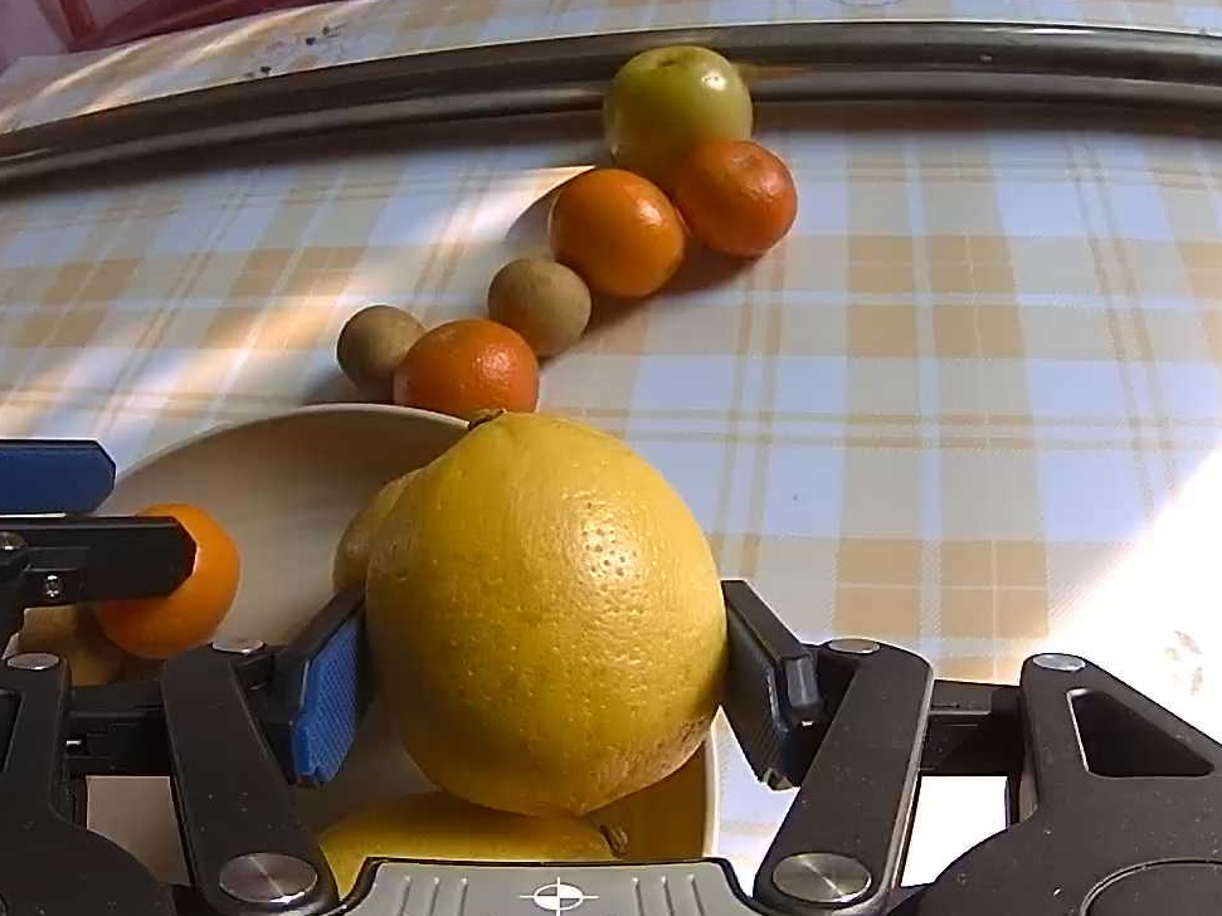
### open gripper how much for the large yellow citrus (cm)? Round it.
5 cm

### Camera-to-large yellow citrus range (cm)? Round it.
11 cm

